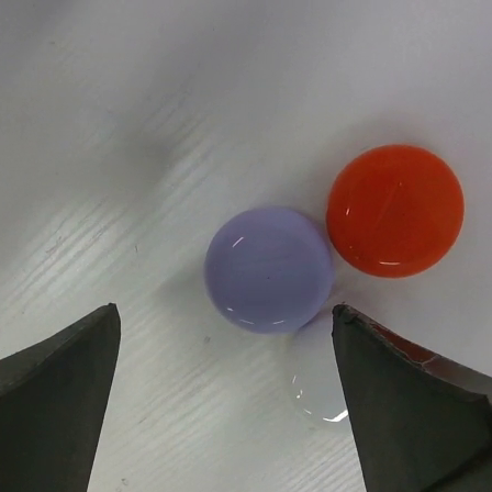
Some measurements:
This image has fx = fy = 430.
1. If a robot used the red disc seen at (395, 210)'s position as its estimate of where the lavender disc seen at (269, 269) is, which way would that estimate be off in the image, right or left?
right
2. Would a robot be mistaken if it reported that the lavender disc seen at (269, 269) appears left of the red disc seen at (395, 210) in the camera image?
no
